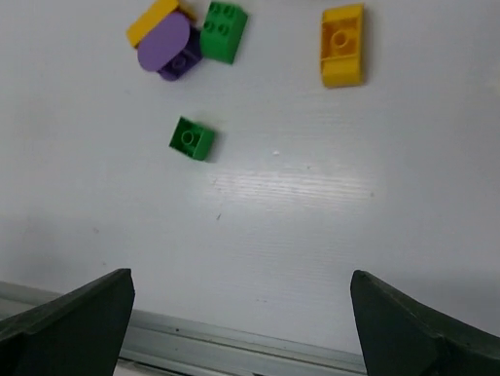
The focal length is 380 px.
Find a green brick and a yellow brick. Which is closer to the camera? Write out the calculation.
Green brick: pixel (225, 32), depth ≈ 34.0 cm
Yellow brick: pixel (342, 44), depth ≈ 30.8 cm
Comparison: 30.8 < 34.0
Closer to the camera: yellow brick
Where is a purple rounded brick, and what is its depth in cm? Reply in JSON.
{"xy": [169, 49], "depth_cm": 35.3}
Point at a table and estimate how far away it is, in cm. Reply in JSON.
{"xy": [242, 275], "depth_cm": 36.5}
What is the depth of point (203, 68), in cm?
37.4
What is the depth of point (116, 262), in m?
0.429
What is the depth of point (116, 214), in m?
0.426
